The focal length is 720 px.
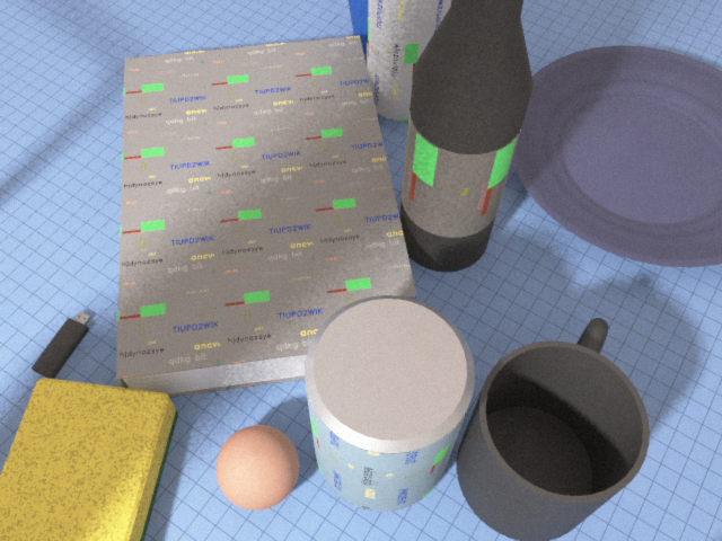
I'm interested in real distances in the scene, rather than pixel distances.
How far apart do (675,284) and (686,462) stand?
0.382 feet

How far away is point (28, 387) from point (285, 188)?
19.2 centimetres

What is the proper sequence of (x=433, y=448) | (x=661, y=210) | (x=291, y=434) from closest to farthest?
(x=433, y=448) → (x=291, y=434) → (x=661, y=210)

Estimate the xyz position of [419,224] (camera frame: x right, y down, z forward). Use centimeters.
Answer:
(3.5, -2.7, 43.1)

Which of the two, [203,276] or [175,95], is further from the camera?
[175,95]

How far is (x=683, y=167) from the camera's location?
0.505 meters

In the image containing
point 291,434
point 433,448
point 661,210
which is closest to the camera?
point 433,448

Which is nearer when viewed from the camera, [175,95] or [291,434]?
[291,434]

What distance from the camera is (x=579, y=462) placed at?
39.5 cm

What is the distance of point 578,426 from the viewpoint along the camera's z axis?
39.6 cm

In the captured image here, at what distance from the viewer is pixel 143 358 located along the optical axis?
0.391 m

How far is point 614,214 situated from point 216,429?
0.956 ft

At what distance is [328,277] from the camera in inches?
16.49

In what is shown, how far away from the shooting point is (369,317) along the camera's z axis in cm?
32.1

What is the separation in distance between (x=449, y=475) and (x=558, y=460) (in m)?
0.061

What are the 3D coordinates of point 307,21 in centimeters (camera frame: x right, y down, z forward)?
(-4.4, -20.2, 58.6)

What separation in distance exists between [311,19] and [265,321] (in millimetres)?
297

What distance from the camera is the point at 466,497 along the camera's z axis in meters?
0.385

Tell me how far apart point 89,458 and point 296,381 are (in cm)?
11.8

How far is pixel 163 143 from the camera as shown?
18.54 inches

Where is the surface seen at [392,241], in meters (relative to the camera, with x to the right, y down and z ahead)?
(0.019, -0.017, 0.432)

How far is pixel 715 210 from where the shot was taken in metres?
0.484
